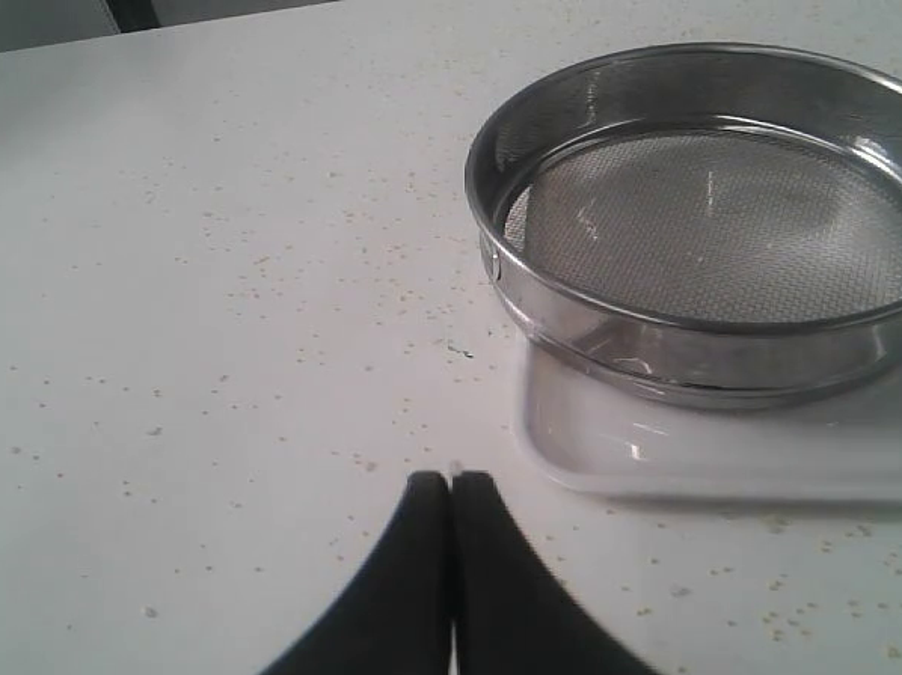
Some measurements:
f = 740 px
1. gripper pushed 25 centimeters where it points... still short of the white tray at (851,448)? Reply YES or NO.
NO
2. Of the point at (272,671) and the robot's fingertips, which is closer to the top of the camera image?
the robot's fingertips
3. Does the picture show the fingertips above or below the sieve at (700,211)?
below
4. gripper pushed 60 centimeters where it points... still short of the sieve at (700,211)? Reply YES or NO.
NO
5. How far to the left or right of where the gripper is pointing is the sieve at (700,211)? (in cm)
11.9 to the right
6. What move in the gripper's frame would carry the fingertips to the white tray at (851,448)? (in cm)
14.3 to the right / 6.0 down / 13.1 forward
